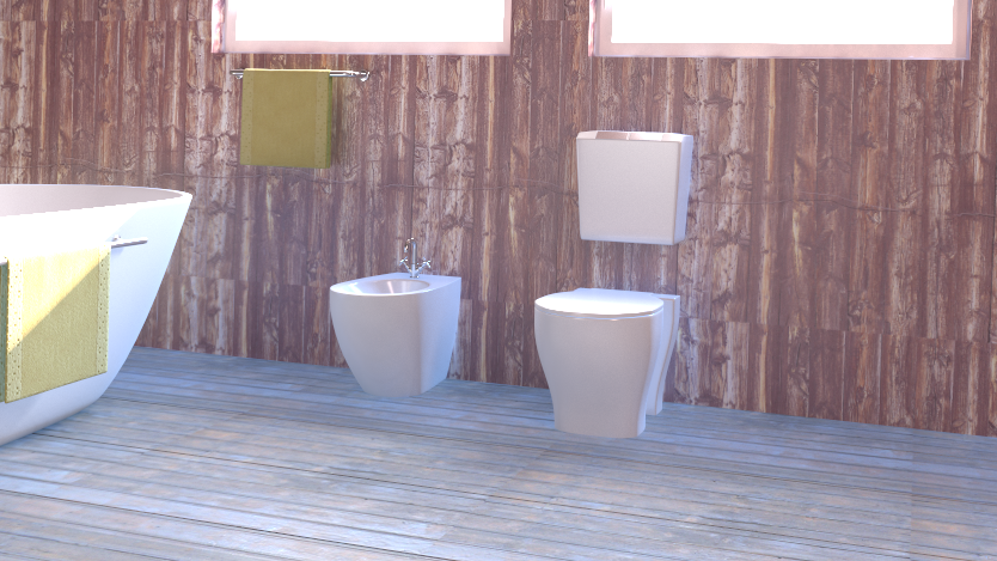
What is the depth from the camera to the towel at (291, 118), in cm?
392.9
